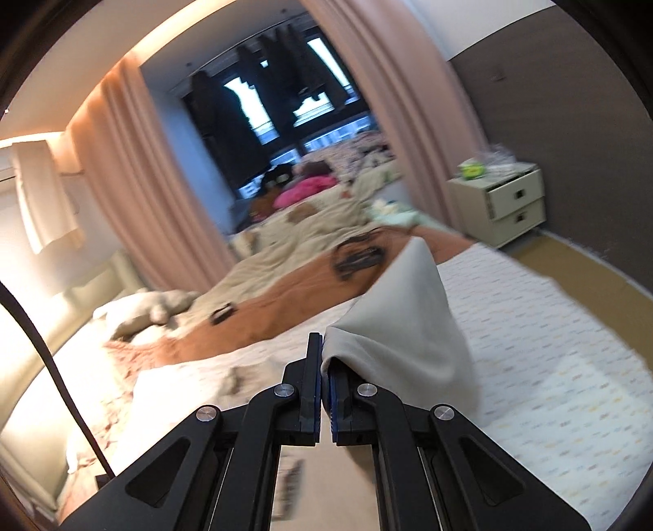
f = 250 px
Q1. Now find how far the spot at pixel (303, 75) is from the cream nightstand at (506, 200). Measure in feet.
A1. 5.2 feet

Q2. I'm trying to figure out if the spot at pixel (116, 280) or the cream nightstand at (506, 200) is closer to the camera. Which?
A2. The cream nightstand at (506, 200)

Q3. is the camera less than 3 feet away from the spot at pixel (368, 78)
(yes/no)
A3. No

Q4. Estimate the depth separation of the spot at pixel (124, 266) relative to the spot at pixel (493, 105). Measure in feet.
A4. 1.6 feet

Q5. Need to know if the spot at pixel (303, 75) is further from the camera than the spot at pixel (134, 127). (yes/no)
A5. Yes

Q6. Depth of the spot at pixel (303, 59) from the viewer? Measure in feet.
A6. 4.6 feet

